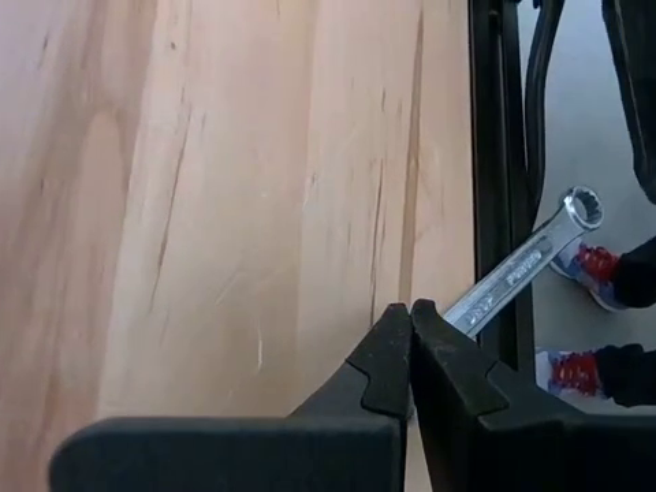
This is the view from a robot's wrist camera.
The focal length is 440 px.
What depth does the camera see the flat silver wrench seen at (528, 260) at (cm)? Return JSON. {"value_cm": 13.0}
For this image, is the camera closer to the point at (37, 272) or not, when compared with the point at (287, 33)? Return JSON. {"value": true}
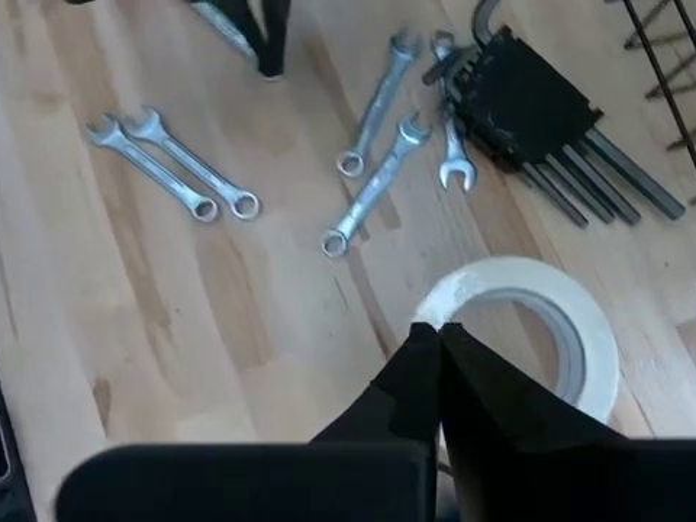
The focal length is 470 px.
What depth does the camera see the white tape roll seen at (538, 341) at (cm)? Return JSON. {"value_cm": 28.2}
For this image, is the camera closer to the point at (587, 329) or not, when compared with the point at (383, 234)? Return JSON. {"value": true}
